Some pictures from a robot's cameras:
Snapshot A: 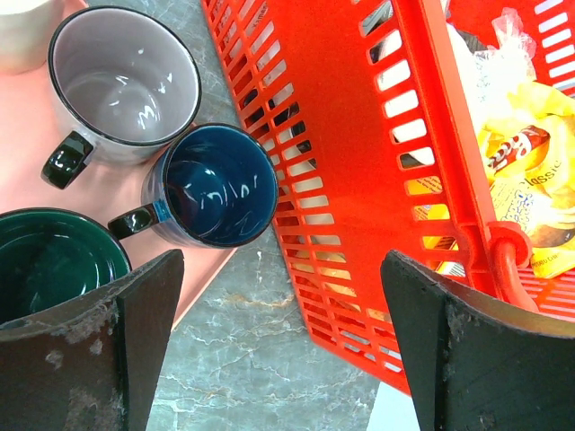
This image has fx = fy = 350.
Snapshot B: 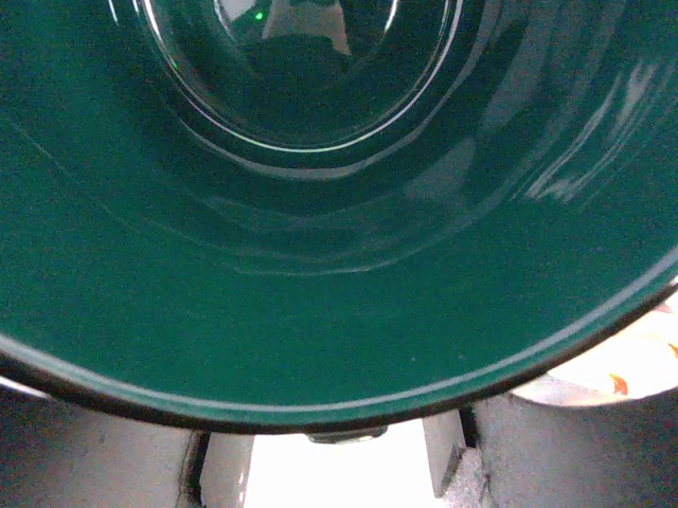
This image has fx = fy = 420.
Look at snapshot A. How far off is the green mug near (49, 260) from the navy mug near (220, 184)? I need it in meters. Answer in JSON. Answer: {"estimate_m": 0.145}
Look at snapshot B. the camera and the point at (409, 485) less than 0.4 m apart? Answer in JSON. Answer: {"estimate": true}
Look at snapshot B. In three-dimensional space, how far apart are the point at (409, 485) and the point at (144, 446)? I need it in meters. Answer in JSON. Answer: {"estimate_m": 0.194}
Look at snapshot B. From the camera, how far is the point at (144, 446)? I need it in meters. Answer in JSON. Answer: {"estimate_m": 0.056}
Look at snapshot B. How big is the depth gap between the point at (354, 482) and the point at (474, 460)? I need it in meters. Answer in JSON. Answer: {"estimate_m": 0.137}
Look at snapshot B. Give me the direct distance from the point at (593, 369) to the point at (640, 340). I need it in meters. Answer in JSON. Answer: {"estimate_m": 0.022}
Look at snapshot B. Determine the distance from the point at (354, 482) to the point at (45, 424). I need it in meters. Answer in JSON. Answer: {"estimate_m": 0.197}
